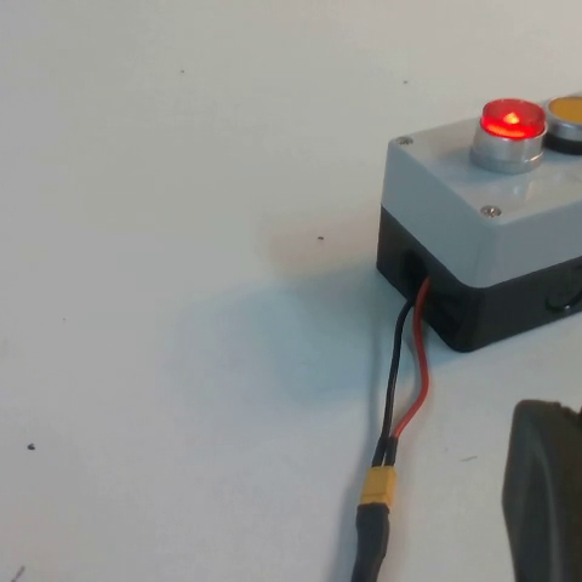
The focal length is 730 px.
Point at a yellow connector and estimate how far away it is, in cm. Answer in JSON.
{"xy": [378, 490], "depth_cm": 24.8}
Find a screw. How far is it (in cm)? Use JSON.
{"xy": [489, 211], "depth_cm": 26.9}
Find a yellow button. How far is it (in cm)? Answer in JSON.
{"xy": [575, 109], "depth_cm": 29.9}
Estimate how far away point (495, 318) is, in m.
0.301
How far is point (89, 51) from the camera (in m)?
0.562
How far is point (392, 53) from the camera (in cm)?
54.5
